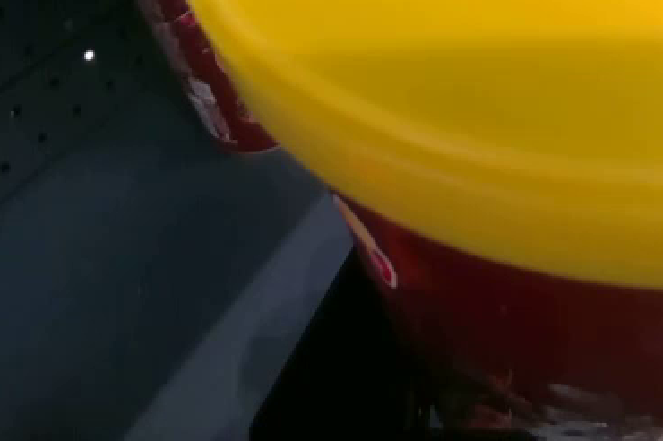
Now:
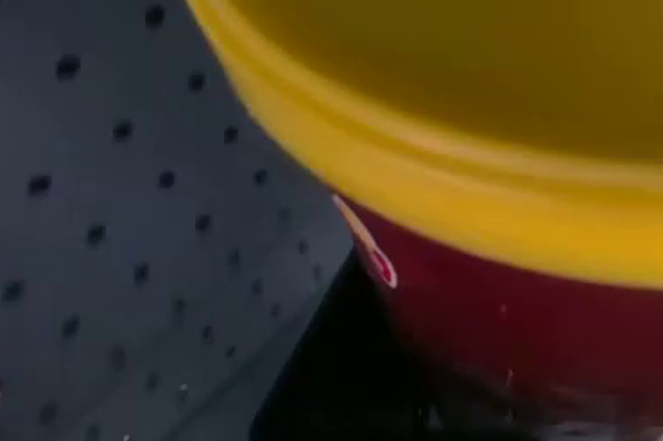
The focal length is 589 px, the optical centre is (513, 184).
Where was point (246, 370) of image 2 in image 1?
out of view
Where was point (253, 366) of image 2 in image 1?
out of view
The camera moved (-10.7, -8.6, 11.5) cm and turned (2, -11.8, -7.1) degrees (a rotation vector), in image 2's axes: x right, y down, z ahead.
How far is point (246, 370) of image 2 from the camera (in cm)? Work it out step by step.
Same point in image 1: out of view, so can't triangulate
Depth ≈ 25.0 cm
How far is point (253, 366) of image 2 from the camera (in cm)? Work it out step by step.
Same point in image 1: out of view, so can't triangulate
Depth ≈ 25.1 cm
